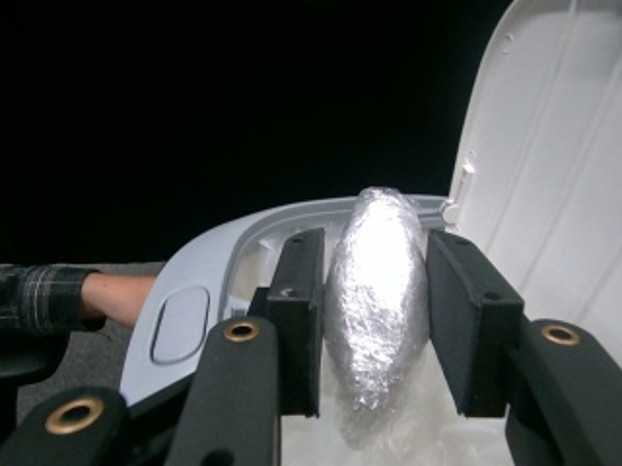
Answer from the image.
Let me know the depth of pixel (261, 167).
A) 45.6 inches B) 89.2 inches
A
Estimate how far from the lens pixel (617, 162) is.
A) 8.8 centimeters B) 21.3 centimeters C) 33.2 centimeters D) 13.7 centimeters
D
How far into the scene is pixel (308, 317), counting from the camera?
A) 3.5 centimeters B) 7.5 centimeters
B
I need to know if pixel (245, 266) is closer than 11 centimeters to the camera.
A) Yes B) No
B
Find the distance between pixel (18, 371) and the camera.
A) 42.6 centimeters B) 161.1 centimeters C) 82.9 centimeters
A
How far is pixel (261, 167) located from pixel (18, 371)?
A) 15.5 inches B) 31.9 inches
B
